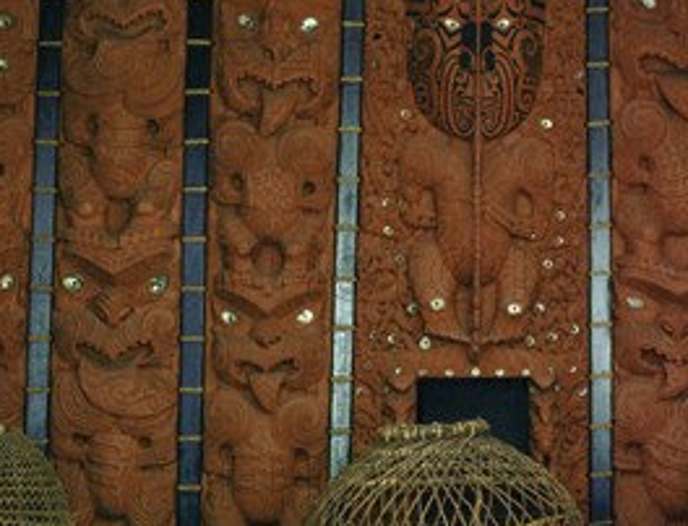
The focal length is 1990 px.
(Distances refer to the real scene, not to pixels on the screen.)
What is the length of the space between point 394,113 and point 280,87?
1.16ft

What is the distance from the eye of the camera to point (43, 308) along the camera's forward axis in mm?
5944

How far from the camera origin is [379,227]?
5.94m

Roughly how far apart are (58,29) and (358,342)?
51.4 inches

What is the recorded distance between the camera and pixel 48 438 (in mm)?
5900

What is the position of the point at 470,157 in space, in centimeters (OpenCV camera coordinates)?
(38, -32, 595)

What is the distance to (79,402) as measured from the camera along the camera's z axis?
5.92 meters

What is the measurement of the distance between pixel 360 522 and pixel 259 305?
91 centimetres

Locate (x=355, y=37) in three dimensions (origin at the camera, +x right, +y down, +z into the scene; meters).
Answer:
(0.04, -0.68, 6.00)

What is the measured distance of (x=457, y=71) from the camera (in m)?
5.97

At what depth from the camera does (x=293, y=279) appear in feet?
19.4

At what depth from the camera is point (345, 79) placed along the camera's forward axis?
5982 millimetres

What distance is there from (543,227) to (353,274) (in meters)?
0.58

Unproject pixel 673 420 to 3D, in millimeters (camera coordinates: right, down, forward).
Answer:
(972, 466, 5831)

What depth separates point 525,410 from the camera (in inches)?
232

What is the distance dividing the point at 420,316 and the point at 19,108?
1.35 meters

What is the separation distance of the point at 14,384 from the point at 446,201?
138 cm

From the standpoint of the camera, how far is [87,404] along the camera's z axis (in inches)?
233
